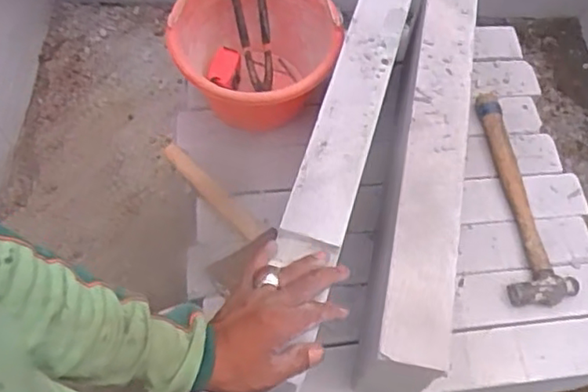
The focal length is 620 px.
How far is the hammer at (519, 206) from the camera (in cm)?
93.6
